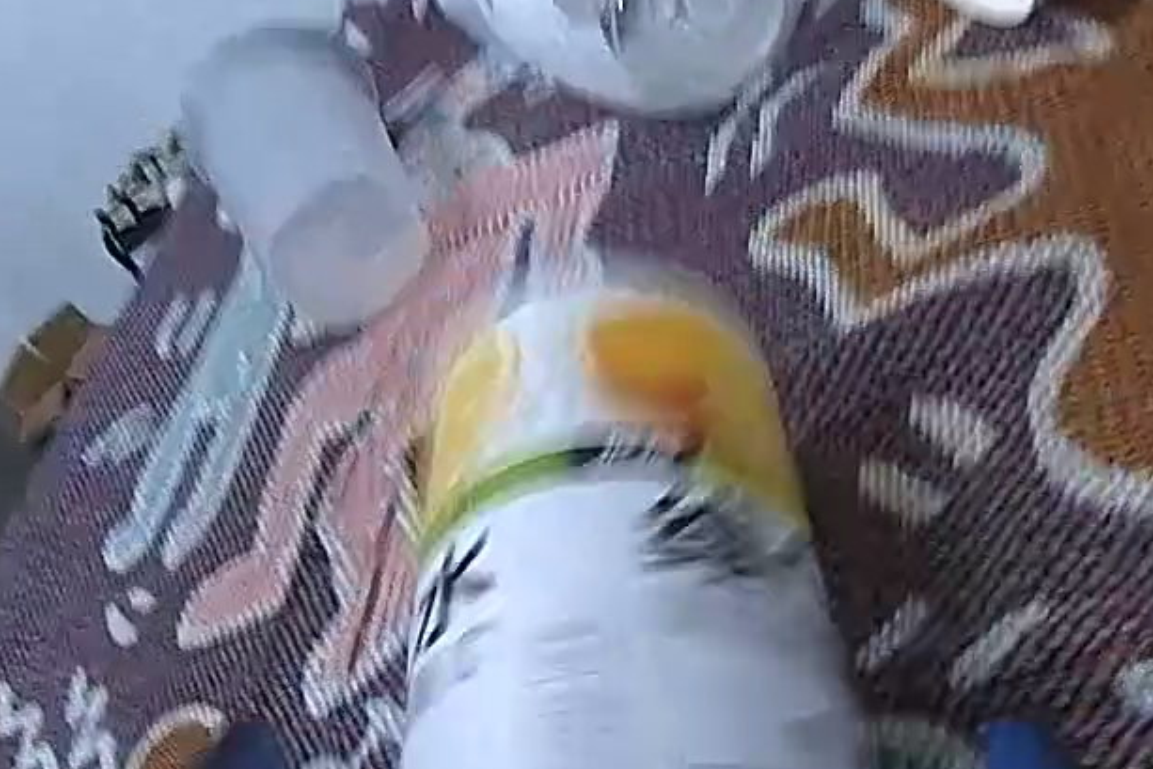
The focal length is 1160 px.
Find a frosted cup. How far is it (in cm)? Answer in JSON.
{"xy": [277, 115], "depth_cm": 41.2}
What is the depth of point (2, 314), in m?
2.67
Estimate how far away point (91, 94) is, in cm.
215.3
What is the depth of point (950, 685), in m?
0.17
